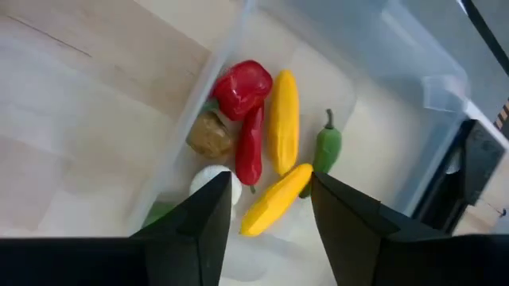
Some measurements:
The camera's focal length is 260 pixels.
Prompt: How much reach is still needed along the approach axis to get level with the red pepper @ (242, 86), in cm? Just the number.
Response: 4.0

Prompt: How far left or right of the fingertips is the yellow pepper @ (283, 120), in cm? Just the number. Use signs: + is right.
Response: 0.8

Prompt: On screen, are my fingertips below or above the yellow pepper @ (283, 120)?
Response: below

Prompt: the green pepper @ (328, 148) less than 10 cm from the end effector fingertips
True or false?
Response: true

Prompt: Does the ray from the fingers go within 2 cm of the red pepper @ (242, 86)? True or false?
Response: false

